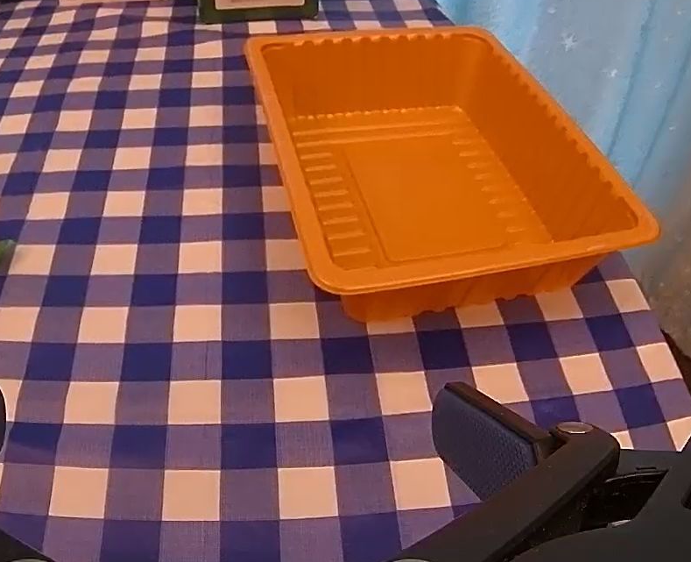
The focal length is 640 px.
For this image, determine the depth of the spot at (x=588, y=154). Give it in inches. Number only.
=> 16.0
What's the range from the camera to the spot at (x=490, y=356) in inches? Number only.
=> 14.6
How far does the spot at (x=370, y=540) lie from the point of view of this shot in inches? Number only.
=> 11.4
From the camera, how far is the spot at (x=386, y=413) in inches? Number only.
=> 13.4
